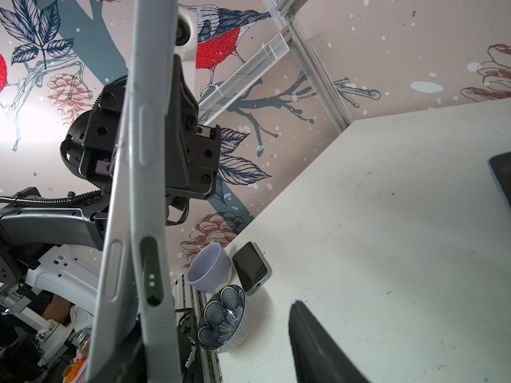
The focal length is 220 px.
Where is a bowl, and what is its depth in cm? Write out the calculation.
Pixel: (224, 325)
Edges: (220, 289), (224, 351)
Span in the image = √((224 - 220)² + (351 - 289)²) = 62 px
Physical span ≈ 11.0 cm
Depth = focal length · physical span / span in the image = 220 · 11.0 / 62 = 39.0 cm
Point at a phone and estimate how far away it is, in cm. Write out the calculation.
Pixel: (252, 266)
Edges: (238, 275), (265, 259)
Span in the image = √((265 - 238)² + (275 - 259)²) = 31 px
Physical span ≈ 7.7 cm
Depth = focal length · physical span / span in the image = 220 · 7.7 / 31 = 54.6 cm
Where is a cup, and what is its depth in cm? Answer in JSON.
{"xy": [209, 272], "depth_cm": 50.2}
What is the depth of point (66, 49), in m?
0.587
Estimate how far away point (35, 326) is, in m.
1.036
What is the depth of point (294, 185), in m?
0.691
